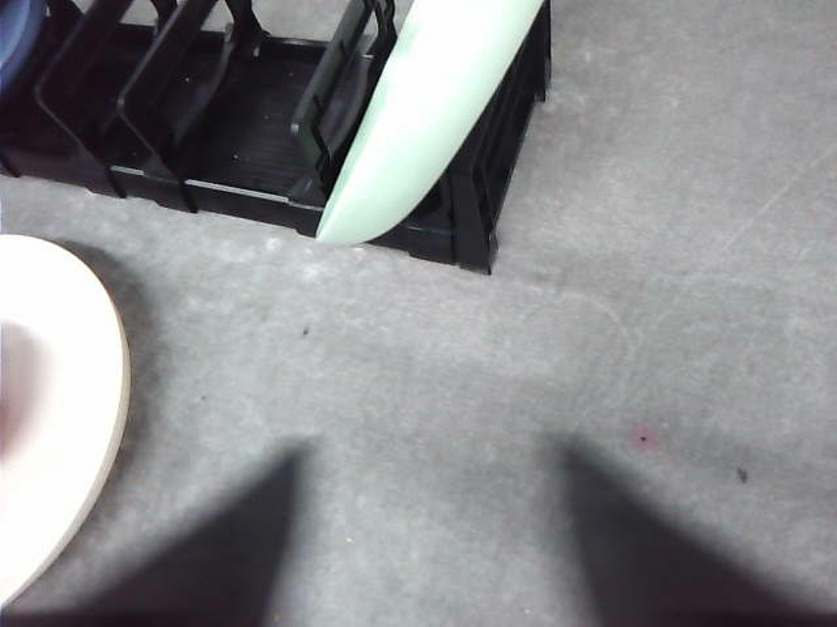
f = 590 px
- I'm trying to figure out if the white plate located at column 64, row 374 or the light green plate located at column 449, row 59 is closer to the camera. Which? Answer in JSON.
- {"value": "light green plate"}
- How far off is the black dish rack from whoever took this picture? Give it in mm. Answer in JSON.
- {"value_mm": 286}
